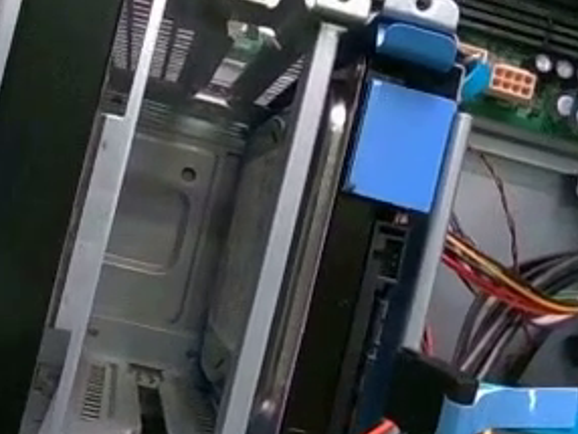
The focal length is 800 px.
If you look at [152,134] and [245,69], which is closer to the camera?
[245,69]

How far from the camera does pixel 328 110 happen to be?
0.19 metres

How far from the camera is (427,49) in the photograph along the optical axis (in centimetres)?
17.8

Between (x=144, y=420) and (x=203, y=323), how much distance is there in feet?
0.33

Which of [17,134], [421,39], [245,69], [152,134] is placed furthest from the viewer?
[152,134]

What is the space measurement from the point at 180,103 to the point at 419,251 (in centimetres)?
16.1

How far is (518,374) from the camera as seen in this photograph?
35.3 centimetres

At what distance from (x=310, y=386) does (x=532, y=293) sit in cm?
13.2

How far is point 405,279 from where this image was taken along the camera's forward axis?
189 mm

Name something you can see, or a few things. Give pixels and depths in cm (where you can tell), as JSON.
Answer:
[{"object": "disk", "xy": [376, 239], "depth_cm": 18.5}, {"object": "blue data cable", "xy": [518, 416]}]

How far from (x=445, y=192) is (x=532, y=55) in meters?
0.17

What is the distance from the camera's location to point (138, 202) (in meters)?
0.32

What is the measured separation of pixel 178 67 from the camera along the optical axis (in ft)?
0.91

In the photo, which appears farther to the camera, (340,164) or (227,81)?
(227,81)

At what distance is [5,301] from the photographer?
14.9cm

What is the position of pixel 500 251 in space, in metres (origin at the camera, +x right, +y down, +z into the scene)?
(0.090, 0.015, 0.352)

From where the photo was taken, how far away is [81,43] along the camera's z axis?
15.2 cm

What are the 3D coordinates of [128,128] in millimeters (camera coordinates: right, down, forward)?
(-33, -18, 160)
